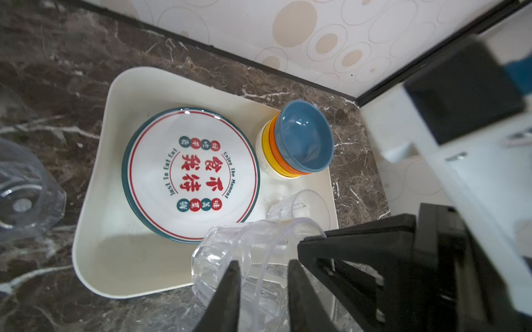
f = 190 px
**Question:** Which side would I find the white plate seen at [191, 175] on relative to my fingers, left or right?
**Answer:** left

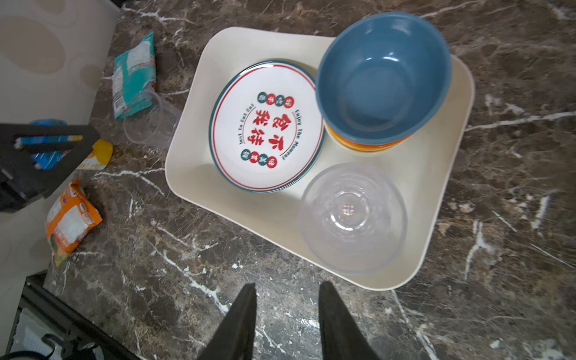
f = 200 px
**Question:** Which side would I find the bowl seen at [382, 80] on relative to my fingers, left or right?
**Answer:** right

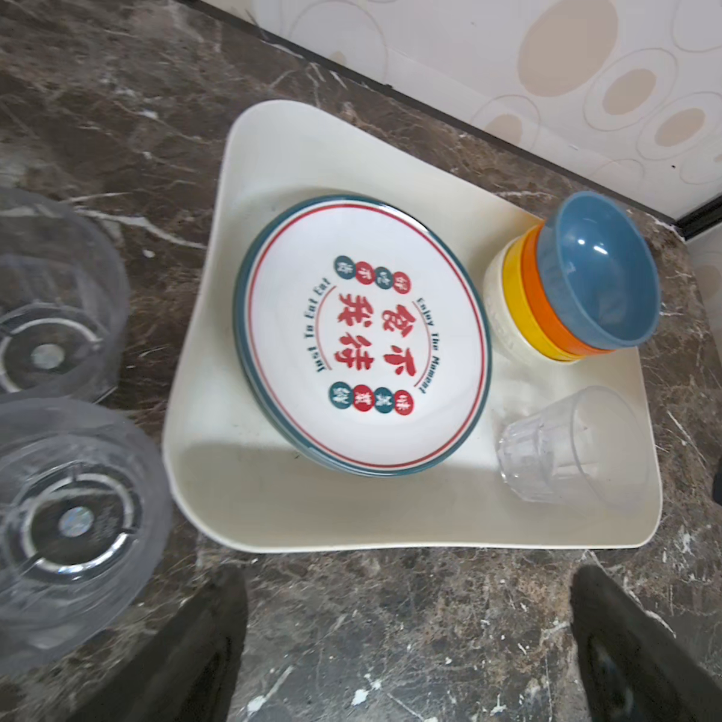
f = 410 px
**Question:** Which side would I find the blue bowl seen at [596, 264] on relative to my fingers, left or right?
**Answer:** right

